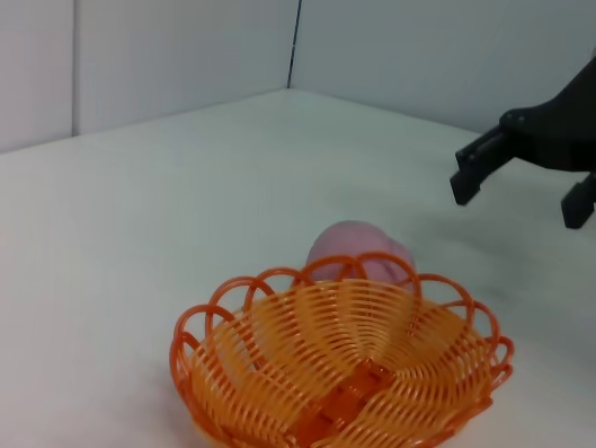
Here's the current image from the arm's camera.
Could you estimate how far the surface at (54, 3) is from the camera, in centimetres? 59.4 centimetres.
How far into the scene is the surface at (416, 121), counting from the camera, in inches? 36.9 inches.
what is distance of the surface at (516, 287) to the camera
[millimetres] 515 millimetres.
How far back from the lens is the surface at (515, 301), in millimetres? 494 millimetres.
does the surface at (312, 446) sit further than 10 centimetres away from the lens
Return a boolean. True
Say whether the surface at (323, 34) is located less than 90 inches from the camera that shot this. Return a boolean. True
